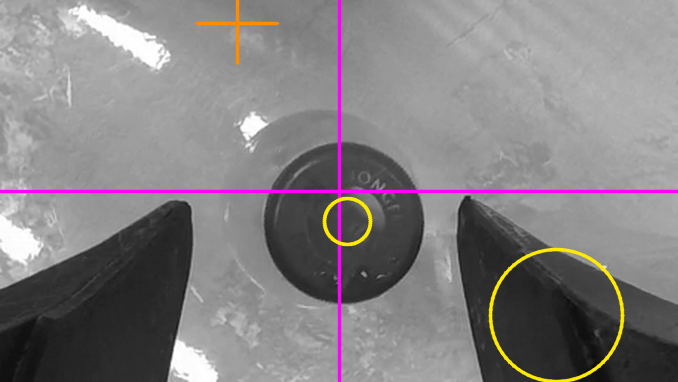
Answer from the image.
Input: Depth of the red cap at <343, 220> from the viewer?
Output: 11.5 centimeters.
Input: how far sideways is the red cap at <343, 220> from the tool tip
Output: 0.5 centimeters to the right.
